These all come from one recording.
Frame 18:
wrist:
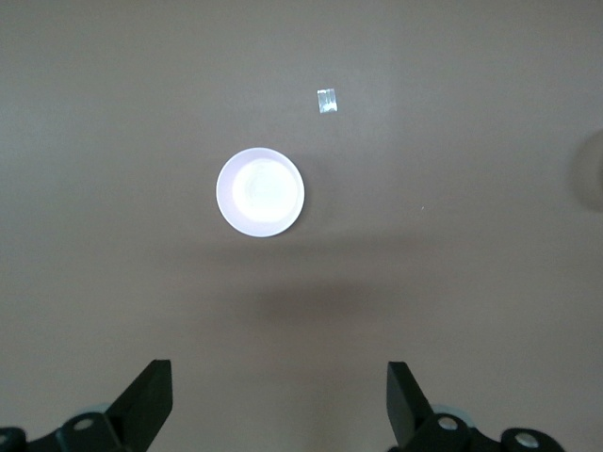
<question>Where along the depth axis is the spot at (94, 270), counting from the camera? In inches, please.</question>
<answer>22.3</answer>
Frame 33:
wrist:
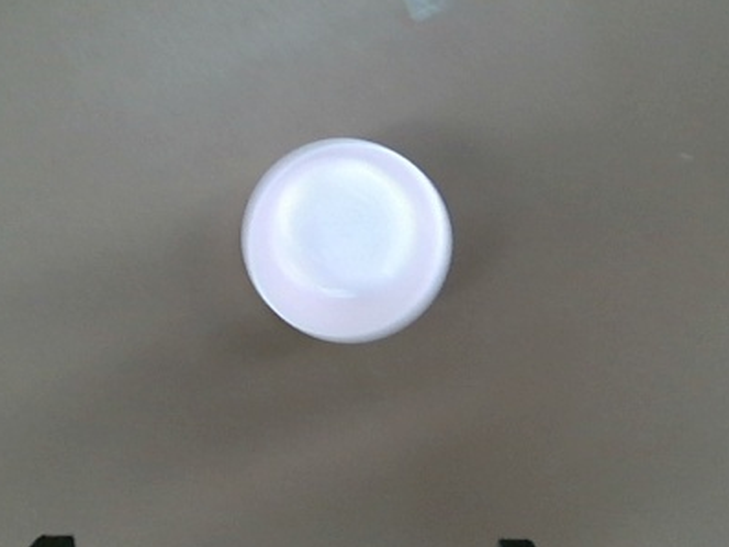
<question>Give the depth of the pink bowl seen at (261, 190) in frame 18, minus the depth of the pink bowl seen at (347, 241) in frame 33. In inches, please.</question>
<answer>2.8</answer>
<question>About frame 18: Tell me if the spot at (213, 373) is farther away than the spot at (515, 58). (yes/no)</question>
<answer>yes</answer>
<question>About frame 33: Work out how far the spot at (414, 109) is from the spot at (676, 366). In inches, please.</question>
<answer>10.3</answer>
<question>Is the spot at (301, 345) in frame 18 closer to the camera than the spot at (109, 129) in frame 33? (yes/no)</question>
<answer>no</answer>
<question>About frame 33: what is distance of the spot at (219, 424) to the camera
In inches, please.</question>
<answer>19.1</answer>
